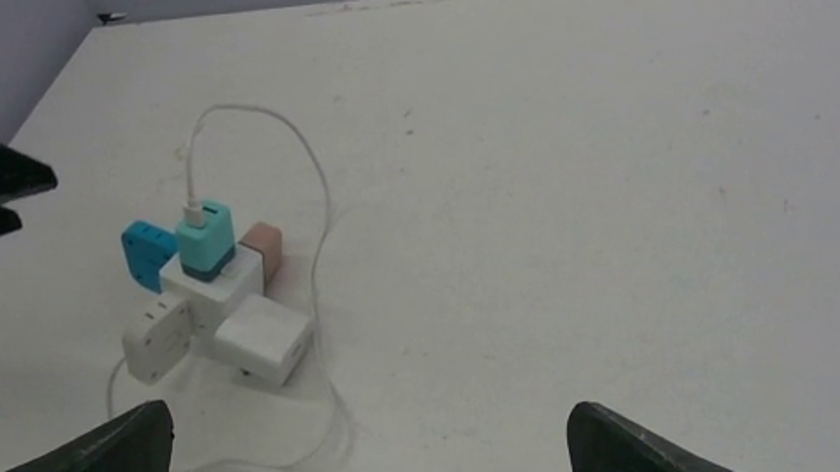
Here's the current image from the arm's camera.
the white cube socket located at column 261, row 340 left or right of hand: left
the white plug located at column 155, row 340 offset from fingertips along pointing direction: 0.230m
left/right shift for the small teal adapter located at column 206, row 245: left by 0.117m
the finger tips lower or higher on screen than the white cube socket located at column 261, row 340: lower
